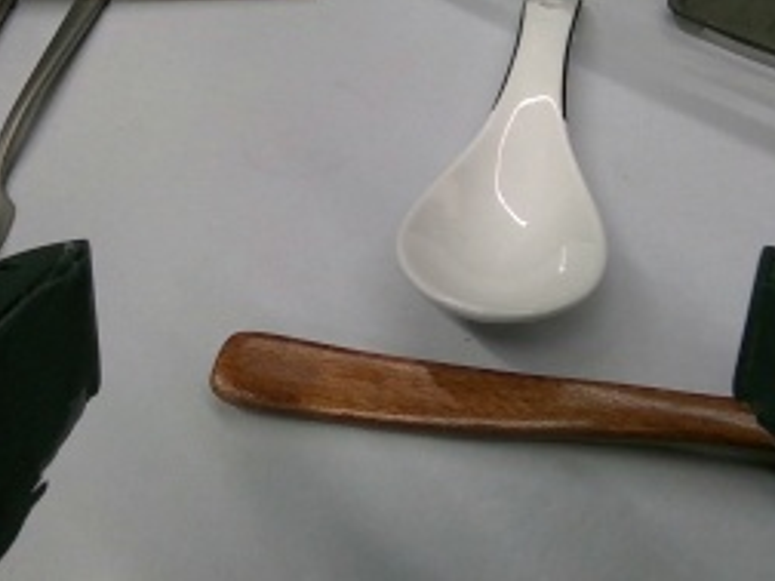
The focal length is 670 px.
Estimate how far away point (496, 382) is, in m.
0.128
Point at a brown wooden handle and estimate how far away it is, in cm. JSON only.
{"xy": [281, 373], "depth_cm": 13.7}
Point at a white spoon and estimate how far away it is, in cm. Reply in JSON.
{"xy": [502, 235], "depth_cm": 14.4}
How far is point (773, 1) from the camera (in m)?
0.171
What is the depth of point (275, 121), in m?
0.196
